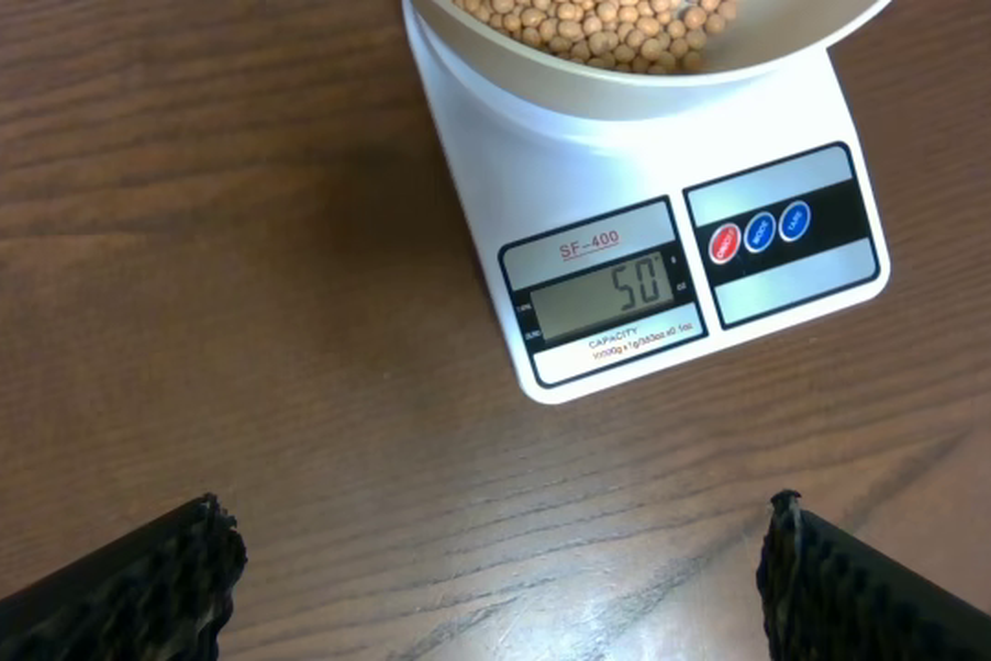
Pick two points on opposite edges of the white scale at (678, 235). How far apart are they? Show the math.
True size ≈ 15.1 cm
Opposite edges: (464, 207), (840, 86)
Apparent size = √((840 - 464)² + (207 - 86)²) = 395 px
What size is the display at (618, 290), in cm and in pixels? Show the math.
True size ≈ 5.1 cm
Opposite edges: (538, 316), (667, 276)
Apparent size = √((667 - 538)² + (316 - 276)²) = 135 px
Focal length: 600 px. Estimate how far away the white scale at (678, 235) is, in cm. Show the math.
Depth = focal length · true size / apparent size = 600 · 15.1 / 395 = 22.9 cm
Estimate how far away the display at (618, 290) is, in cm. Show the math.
Depth = focal length · true size / apparent size = 600 · 5.1 / 135 = 22.7 cm
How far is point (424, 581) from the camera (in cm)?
22.9
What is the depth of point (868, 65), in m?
0.251
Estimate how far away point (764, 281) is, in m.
0.225
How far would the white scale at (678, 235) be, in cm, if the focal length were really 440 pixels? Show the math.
Depth = focal length · true size / apparent size = 440 · 15.1 / 395 = 16.8 cm
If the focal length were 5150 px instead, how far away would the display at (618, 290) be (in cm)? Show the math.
Depth = focal length · true size / apparent size = 5150 · 5.1 / 135 = 194.6 cm
